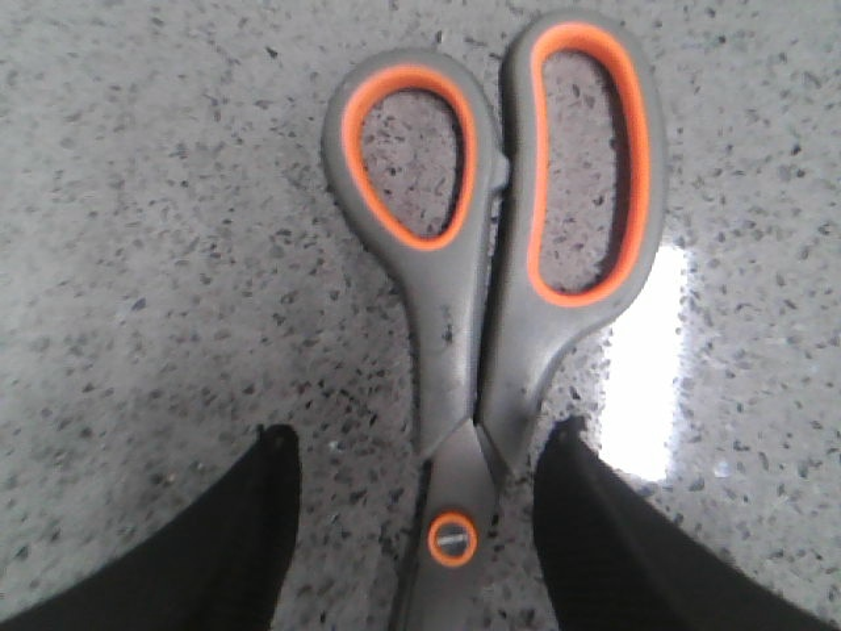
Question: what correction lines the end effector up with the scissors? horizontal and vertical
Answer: Adjust 1.6 cm right and 0.7 cm up.

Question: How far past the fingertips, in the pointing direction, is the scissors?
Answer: About 3.3 cm, forward only.

